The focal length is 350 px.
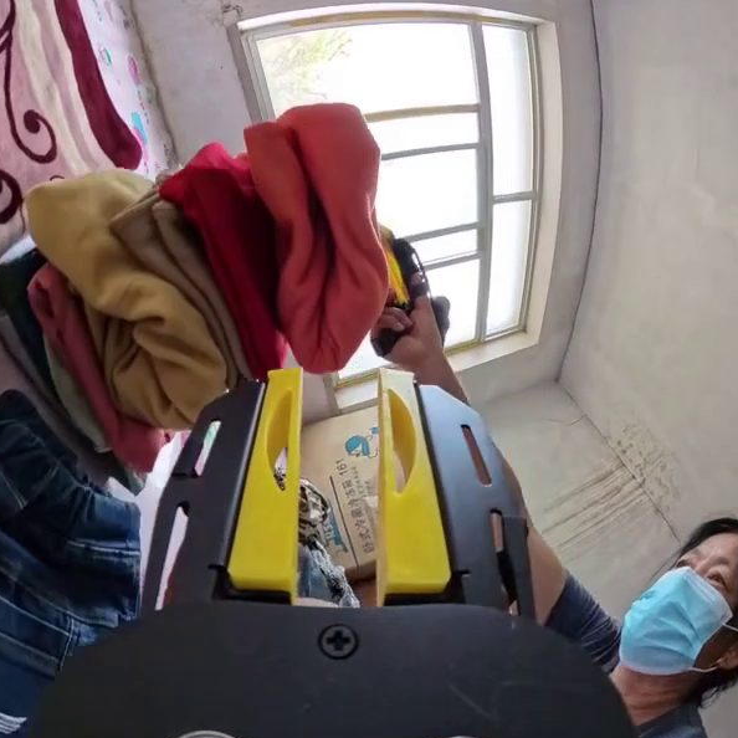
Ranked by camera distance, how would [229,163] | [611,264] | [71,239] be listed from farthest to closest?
1. [611,264]
2. [229,163]
3. [71,239]

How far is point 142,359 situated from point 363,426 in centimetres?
251.9

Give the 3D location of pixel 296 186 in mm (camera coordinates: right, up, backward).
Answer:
(-73, 195, -338)

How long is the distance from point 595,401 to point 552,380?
649mm

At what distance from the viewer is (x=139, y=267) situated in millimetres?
302

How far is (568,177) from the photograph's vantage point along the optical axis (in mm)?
2299

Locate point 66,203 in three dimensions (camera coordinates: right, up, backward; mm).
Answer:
(-305, 177, -249)

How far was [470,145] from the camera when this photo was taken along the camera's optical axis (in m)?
2.314

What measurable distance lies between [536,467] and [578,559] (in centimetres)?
97.7

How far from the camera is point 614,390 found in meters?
3.039

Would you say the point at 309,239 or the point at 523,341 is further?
the point at 523,341

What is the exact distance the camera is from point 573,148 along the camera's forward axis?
214.8 centimetres

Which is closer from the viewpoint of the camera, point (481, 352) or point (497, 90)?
point (497, 90)

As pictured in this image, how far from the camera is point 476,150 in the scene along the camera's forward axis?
2.355 metres

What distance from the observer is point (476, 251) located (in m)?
2.912

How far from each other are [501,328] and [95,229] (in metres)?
3.736

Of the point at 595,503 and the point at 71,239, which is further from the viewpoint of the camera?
the point at 595,503

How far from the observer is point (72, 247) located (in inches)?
10.05

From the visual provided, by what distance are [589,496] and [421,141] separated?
3326 millimetres

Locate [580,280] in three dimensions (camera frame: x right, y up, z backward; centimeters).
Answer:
(206.2, 85.2, -301.2)

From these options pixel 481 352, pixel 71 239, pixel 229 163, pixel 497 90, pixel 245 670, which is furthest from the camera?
pixel 481 352

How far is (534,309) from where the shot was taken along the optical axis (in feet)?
10.793

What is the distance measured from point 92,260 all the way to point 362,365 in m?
2.950
